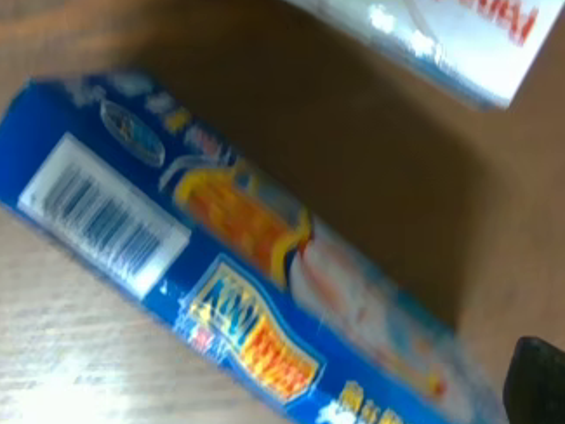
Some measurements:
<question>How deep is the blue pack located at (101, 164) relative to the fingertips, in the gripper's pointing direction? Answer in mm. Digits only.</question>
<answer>38</answer>
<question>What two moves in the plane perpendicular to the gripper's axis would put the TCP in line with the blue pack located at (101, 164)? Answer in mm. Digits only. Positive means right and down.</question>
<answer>(-26, -23)</answer>
